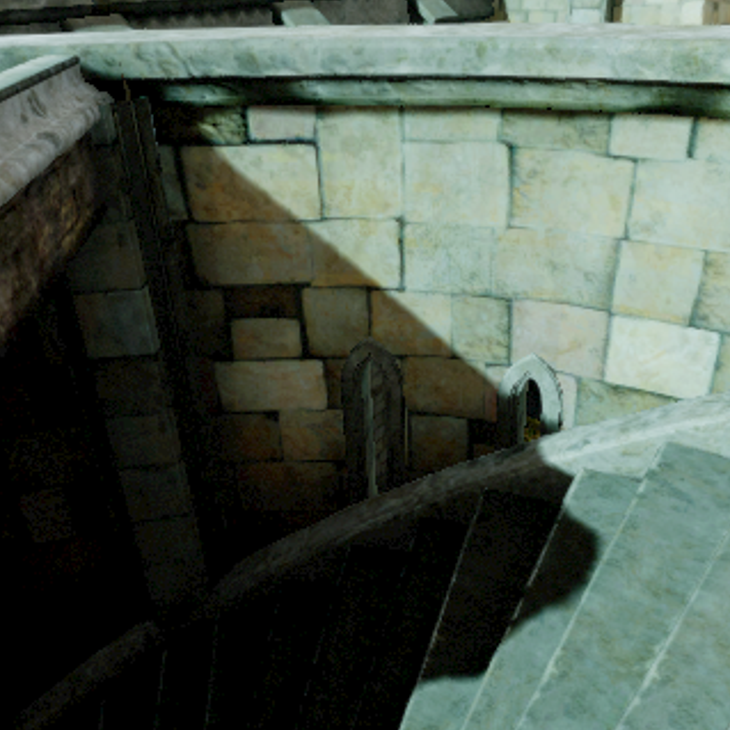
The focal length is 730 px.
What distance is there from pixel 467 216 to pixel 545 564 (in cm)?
176

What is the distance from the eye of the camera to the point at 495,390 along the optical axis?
4188 mm

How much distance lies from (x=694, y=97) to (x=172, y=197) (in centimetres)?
259

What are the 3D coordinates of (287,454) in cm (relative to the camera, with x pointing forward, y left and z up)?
(472, 49, -57)

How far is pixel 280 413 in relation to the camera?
15.0 ft

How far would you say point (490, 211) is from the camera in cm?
370

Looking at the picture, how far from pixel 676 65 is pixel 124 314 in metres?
2.82

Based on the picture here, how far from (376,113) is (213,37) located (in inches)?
34.0

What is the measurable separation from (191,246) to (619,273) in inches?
89.5

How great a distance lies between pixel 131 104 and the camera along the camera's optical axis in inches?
136

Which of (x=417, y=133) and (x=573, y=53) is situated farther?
(x=417, y=133)

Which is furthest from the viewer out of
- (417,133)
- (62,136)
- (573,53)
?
(417,133)

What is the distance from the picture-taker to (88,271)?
3.68m

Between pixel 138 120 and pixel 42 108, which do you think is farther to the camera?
pixel 138 120

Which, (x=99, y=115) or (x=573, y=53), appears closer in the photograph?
(x=573, y=53)

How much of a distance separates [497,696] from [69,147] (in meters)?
2.69

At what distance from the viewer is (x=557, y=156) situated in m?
3.45

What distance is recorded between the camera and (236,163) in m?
3.83

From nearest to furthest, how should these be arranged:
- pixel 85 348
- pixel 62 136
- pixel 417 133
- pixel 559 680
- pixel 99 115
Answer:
pixel 559 680
pixel 62 136
pixel 99 115
pixel 417 133
pixel 85 348

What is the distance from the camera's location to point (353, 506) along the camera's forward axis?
4.62 metres

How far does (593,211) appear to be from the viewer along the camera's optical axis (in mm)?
3490

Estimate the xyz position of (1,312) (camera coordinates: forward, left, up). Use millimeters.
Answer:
(2245, 1077, 159)

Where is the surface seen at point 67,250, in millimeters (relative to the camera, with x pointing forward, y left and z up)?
(2905, 1146, 446)
